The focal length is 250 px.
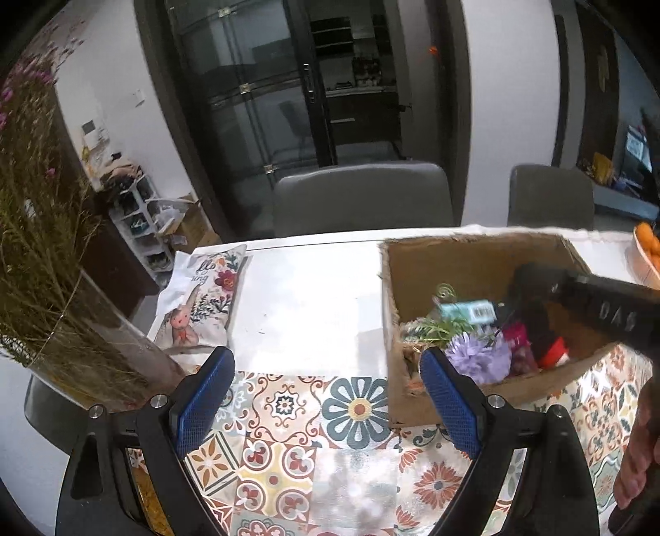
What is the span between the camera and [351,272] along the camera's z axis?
0.428m

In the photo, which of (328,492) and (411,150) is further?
(411,150)

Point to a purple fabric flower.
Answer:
[478,357]

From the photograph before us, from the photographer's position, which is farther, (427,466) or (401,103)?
(401,103)

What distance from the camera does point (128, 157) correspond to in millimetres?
1121

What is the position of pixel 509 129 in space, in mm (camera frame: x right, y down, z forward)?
(934, -773, 873)

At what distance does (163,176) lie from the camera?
4.099 ft

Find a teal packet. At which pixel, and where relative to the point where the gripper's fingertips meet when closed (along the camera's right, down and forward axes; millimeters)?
(466, 311), offset (146, -2, 106)

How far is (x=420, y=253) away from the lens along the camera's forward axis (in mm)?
237

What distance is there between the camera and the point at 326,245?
0.489 metres

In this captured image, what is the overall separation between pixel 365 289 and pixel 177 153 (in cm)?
140.4

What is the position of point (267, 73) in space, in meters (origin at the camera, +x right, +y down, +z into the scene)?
(-0.294, -1.030, 0.923)

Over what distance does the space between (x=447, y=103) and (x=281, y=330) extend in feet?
4.438

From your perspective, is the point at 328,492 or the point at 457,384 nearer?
the point at 457,384

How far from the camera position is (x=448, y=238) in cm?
22.3

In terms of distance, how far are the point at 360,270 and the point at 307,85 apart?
1075mm

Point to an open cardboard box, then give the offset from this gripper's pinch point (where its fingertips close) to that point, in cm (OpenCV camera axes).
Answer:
(474, 247), offset (15.1, -6.8, 9.5)

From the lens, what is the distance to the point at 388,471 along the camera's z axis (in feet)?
0.699

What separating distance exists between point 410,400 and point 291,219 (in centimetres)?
44.6

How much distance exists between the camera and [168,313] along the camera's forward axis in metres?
0.347

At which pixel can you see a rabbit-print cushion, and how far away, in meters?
[202,300], 0.364 meters
